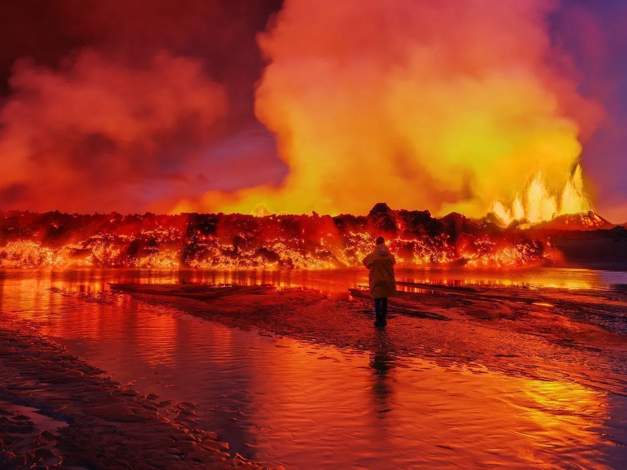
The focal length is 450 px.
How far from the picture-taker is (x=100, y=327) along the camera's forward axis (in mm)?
9576

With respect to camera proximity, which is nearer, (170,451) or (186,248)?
(170,451)

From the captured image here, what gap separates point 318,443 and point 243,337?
526 centimetres

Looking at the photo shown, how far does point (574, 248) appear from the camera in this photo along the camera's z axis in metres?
51.9

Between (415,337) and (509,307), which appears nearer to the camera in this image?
(415,337)

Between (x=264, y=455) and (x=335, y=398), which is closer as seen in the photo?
(x=264, y=455)

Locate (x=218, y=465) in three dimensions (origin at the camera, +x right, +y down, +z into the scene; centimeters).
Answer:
(-73, 177, 351)

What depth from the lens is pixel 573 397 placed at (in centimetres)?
524

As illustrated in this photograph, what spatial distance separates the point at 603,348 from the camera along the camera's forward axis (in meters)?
8.19

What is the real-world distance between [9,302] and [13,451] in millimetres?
12185

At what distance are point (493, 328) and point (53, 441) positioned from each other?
352 inches

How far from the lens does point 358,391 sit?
5.46 m

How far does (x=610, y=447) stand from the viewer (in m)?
3.89

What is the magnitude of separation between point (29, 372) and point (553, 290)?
1975cm

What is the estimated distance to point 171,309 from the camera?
511 inches

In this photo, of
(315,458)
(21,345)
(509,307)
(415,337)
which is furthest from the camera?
(509,307)

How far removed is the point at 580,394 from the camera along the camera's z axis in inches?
212

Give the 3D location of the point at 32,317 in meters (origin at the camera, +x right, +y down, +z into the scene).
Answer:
(-6.53, 1.93, 10.77)

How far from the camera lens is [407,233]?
45360mm

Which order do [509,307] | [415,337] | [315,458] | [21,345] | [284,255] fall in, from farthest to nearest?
1. [284,255]
2. [509,307]
3. [415,337]
4. [21,345]
5. [315,458]

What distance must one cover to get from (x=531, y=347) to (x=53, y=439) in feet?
24.8

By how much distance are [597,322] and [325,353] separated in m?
7.79

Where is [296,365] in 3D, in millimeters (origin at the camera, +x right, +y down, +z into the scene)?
(-245, 1926, 6676)
